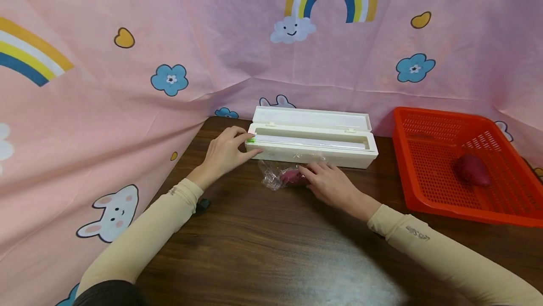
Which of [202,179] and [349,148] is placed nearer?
[202,179]

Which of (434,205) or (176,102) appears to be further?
(176,102)

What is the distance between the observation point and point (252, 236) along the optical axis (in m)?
0.444

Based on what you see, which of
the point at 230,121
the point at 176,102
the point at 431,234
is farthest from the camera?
the point at 230,121

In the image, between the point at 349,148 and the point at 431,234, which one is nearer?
the point at 431,234

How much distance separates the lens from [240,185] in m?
0.549

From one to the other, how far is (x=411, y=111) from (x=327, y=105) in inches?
9.43

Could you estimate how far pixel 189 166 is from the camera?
578 mm

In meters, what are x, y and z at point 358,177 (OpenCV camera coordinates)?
(0.219, 0.077, 0.565)

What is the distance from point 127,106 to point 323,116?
0.470 metres

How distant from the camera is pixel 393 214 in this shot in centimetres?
36.1

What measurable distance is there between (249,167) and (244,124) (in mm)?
193

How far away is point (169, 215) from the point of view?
14.20 inches

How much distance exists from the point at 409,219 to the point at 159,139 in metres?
0.559

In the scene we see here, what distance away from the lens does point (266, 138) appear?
55.3cm

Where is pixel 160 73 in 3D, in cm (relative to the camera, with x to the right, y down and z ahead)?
(-25.2, -18.5, 43.2)

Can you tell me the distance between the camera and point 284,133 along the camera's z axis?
0.575 m

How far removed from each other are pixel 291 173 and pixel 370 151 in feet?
0.689

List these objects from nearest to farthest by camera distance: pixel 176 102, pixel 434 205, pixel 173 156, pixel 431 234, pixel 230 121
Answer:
pixel 431 234
pixel 434 205
pixel 176 102
pixel 173 156
pixel 230 121

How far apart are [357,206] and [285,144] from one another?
234mm

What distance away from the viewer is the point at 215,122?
2.318ft

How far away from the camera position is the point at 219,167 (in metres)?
0.433

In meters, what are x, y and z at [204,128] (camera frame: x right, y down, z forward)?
(-0.252, -0.087, 0.686)
